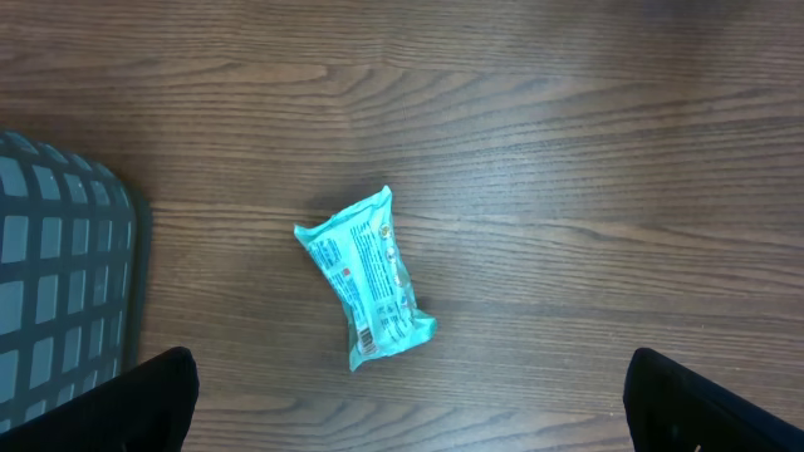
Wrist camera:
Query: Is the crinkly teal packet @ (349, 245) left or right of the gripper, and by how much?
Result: Left by 1.6 in.
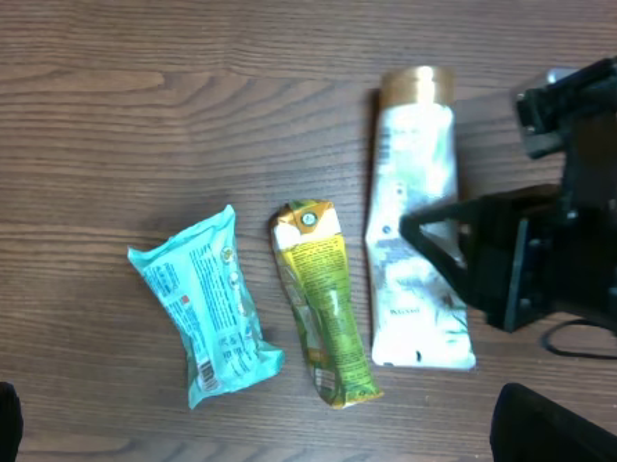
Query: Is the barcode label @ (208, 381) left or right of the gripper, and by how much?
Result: Left by 1.1 in.
